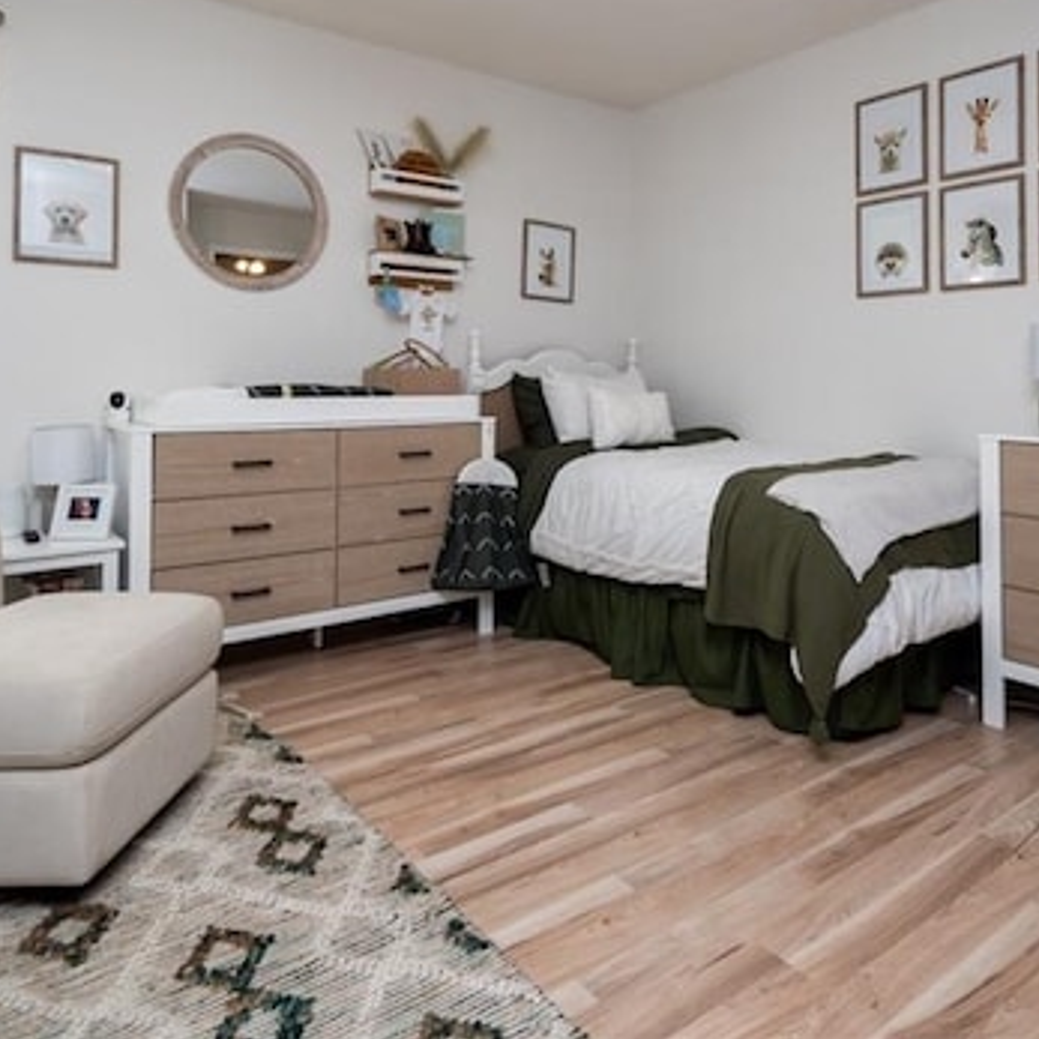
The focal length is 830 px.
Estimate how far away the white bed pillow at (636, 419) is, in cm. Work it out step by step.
Edge pixels: (588, 419), (673, 419)
Actual span ≈ 35.8 cm
Apparent span = 673 - 588 = 85 px
Depth = focal length · actual span / apparent span = 830 · 35.8 / 85 = 349.6 cm
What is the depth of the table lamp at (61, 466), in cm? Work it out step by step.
Edge pixels: (45, 425), (45, 531)
Actual span ≈ 34.4 cm
Apparent span = 531 - 425 = 106 px
Depth = focal length · actual span / apparent span = 830 · 34.4 / 106 = 269.4 cm
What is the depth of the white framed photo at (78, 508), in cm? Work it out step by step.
Edge pixels: (52, 512), (113, 512)
Actual span ≈ 19.5 cm
Apparent span = 113 - 52 = 61 px
Depth = focal length · actual span / apparent span = 830 · 19.5 / 61 = 265.3 cm
